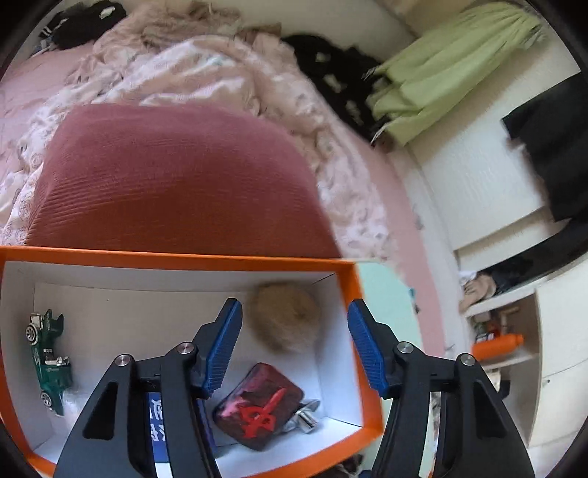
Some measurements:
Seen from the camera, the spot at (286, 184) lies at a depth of 193 mm.
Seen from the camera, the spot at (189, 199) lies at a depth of 143 mm.
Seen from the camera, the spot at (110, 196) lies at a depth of 116 mm.
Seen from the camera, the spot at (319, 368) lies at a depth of 170 mm.
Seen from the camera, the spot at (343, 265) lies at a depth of 149 mm.
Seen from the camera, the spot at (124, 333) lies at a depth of 114 mm.
